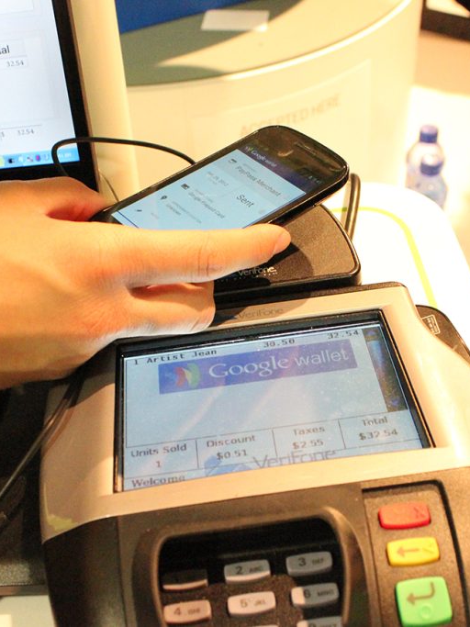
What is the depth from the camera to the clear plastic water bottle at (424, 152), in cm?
98.4
